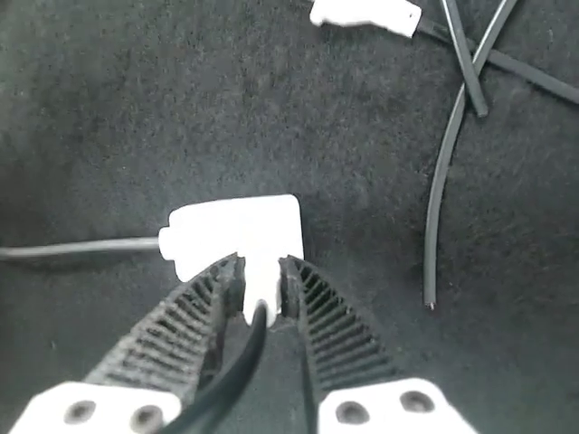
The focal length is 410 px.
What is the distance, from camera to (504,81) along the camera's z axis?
0.493 feet

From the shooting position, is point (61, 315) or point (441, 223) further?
point (61, 315)

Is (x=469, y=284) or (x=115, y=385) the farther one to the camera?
(x=469, y=284)

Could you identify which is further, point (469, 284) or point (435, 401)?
point (469, 284)

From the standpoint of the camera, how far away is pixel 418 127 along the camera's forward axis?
15.5 cm

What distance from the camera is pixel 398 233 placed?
160 millimetres

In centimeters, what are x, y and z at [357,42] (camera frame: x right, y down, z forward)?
(2.8, -6.4, 15.5)

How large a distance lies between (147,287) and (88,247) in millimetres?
31

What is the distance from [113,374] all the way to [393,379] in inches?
2.19

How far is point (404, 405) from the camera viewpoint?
0.253ft

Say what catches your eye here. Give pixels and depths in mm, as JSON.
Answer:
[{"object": "held plug", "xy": [262, 297], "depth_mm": 121}]

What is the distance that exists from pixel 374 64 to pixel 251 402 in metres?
0.14

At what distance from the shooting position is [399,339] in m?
0.16

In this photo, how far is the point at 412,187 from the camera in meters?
0.16

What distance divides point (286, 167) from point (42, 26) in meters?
0.12

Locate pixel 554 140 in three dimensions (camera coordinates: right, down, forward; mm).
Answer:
(98, -26, 150)

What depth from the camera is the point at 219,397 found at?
8.1 centimetres

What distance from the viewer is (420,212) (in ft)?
0.52
